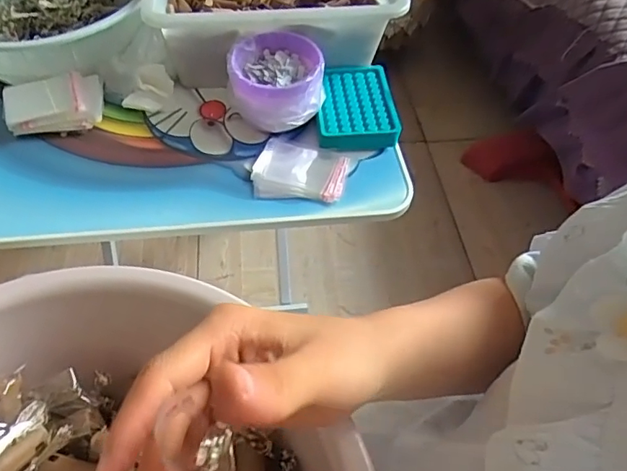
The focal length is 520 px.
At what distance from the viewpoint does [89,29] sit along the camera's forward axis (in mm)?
588

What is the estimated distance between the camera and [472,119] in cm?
136.5

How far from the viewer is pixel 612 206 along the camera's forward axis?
313mm

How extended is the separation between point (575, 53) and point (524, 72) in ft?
0.880

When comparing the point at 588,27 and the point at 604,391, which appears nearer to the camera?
the point at 604,391

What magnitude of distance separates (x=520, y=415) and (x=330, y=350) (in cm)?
10.4

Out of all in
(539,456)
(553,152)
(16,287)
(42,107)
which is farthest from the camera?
(553,152)

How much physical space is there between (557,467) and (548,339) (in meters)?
0.064

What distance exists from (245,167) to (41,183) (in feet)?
0.801

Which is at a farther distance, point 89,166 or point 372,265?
point 372,265

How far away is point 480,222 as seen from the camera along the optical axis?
1221 mm

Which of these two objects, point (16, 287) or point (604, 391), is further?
point (16, 287)

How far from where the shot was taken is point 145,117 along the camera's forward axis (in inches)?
25.73

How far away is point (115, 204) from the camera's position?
573 millimetres

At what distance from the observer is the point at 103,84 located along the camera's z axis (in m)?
0.656

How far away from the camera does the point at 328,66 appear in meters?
0.694

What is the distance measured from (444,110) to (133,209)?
1.009m

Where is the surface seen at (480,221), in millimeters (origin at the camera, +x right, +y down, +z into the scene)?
(367, -33, 1222)

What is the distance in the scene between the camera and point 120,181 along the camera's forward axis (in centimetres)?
59.1

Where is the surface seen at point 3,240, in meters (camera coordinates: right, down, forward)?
(-0.341, 0.005, 0.536)

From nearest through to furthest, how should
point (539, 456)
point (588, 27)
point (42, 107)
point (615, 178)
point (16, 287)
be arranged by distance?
point (539, 456) < point (16, 287) < point (42, 107) < point (615, 178) < point (588, 27)

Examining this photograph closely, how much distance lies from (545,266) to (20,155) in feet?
1.895

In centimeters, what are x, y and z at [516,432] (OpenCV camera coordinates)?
(8.4, 8.2, 23.2)
